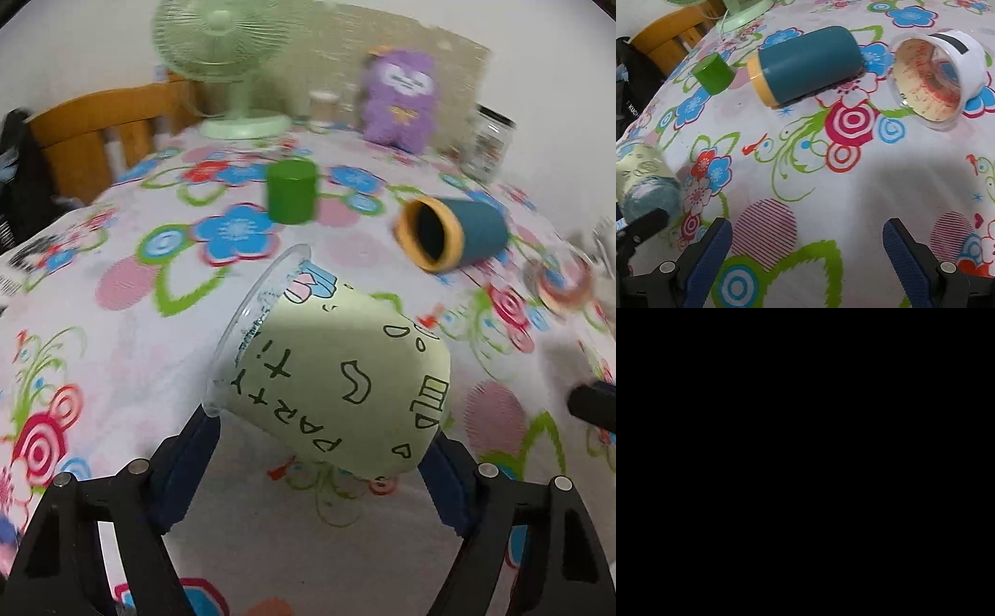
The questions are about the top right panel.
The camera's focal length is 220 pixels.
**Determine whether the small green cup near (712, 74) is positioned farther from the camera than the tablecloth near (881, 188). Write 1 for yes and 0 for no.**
1

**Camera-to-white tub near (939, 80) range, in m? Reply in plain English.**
Along the camera's viewing axis, the white tub near (939, 80) is 0.186 metres out.

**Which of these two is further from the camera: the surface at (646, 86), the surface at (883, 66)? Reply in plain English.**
Measured from the camera, the farther of the surface at (646, 86) and the surface at (883, 66) is the surface at (646, 86).

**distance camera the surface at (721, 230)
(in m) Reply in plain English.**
The surface at (721, 230) is at a depth of 0.100 metres.

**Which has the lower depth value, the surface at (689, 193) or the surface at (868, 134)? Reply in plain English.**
Out of the surface at (689, 193) and the surface at (868, 134), closest to the camera is the surface at (868, 134).

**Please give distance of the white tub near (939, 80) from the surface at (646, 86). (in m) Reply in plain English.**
The distance of the white tub near (939, 80) from the surface at (646, 86) is about 1.111 metres.

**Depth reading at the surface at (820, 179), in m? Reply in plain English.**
In this image, the depth of the surface at (820, 179) is roughly 0.178 metres.

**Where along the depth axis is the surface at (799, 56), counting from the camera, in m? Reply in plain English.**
The z-distance from the camera to the surface at (799, 56) is 0.199 metres.

